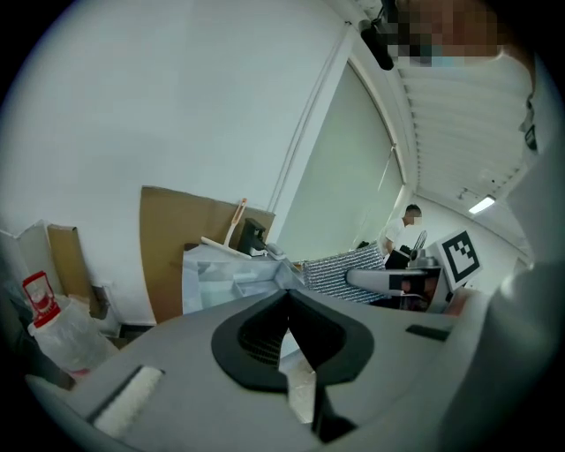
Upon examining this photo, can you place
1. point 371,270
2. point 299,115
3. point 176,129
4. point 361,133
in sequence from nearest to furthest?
1. point 371,270
2. point 176,129
3. point 299,115
4. point 361,133

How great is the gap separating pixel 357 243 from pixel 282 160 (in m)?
2.157

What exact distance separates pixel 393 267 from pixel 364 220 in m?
1.098

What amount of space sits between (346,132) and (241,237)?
4.086ft

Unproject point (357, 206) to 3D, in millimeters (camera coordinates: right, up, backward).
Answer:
(973, 243, -1629)

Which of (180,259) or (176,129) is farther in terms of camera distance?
(180,259)

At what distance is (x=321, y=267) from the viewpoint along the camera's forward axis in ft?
0.646

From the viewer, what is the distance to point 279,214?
0.758 meters

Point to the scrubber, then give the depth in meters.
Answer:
[345,268], 0.184 meters

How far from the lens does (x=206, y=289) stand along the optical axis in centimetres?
47.1

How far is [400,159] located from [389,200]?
98.2cm

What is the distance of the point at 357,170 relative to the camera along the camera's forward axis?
1.320 m

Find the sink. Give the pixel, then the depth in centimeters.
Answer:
[217,274], 50.7 centimeters

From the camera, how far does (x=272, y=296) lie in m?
0.095

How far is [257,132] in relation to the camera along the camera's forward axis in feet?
1.748

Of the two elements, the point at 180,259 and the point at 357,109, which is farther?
the point at 357,109

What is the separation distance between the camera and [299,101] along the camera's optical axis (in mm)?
563

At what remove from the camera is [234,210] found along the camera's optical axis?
595mm

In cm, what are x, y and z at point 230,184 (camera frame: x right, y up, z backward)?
(-23.8, 17.9, -56.6)
